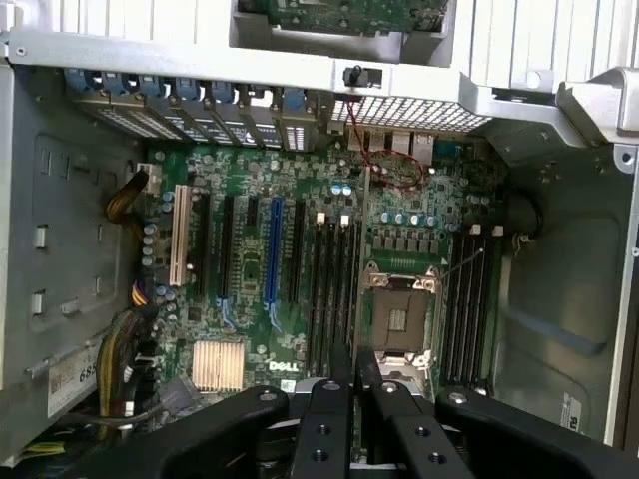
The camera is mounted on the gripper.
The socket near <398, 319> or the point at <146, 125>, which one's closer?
The point at <146, 125>.

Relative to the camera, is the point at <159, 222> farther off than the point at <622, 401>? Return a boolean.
True

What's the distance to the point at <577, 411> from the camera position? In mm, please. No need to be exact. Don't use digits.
Two hundred fifty-five millimetres.

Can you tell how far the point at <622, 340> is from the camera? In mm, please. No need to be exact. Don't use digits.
Two hundred twenty millimetres.

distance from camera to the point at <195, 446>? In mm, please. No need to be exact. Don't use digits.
Eighty-one millimetres.

